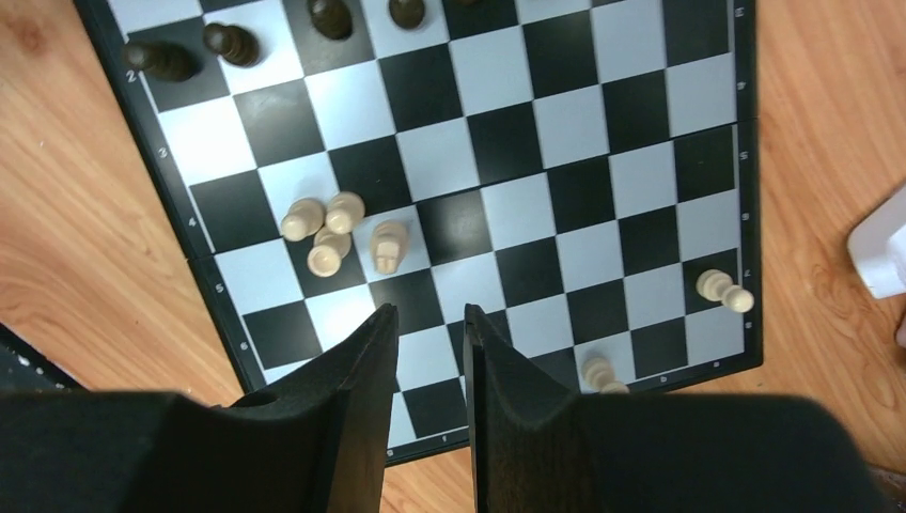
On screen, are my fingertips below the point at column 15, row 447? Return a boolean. False.
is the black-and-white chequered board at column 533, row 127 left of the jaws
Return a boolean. False
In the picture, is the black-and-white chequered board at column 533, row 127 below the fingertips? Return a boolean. False.
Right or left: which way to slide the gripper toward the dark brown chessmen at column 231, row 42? I'd say left.
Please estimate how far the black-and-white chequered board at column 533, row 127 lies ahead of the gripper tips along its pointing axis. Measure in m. 0.10m ahead.
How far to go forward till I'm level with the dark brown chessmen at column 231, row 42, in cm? Something like 8cm.
